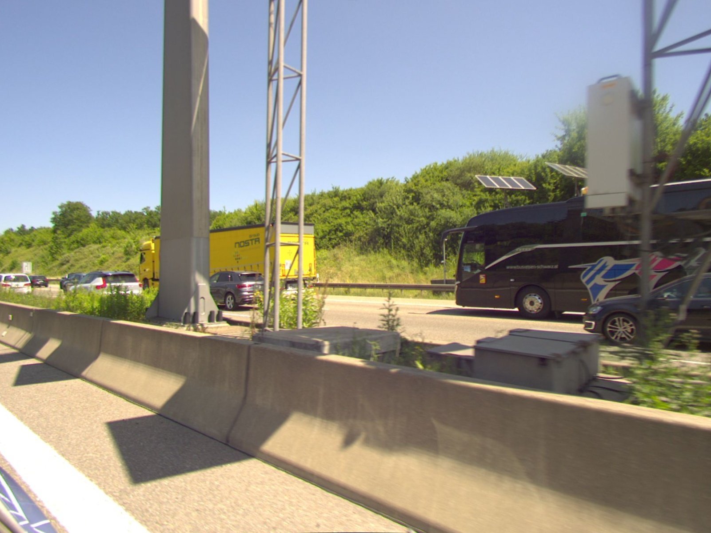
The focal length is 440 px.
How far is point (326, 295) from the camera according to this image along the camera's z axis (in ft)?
17.8

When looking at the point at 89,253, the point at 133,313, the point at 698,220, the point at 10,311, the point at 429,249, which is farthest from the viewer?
the point at 89,253

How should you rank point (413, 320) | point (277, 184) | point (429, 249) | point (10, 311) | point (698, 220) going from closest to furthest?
point (698, 220), point (277, 184), point (10, 311), point (413, 320), point (429, 249)

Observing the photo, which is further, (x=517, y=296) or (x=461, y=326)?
(x=517, y=296)

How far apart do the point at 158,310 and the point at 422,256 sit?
78.1 ft

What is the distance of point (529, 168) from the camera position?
28.7 metres

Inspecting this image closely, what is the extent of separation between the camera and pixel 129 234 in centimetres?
7442

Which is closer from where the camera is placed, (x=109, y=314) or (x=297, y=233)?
(x=297, y=233)

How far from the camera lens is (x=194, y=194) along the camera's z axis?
6.28 metres

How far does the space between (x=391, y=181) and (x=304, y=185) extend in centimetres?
3091

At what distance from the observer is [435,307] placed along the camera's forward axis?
60.5ft

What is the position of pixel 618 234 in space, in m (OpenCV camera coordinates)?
(7.11, -0.85, 11.98)

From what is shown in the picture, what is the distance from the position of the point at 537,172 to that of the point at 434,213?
7.07 meters

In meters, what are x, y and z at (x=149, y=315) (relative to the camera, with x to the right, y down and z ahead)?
(-3.59, 0.83, 7.74)

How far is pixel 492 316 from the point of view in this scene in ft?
48.4

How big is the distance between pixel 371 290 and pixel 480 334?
53.7 feet

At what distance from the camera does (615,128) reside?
2.69 meters

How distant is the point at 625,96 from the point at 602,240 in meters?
10.8

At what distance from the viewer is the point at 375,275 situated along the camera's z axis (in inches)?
1208

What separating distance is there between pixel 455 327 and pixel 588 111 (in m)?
9.48

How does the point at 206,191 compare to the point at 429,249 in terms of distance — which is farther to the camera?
the point at 429,249

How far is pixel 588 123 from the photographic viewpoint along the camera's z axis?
290 cm

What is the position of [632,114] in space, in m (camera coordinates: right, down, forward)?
(1.62, -0.86, 2.59)
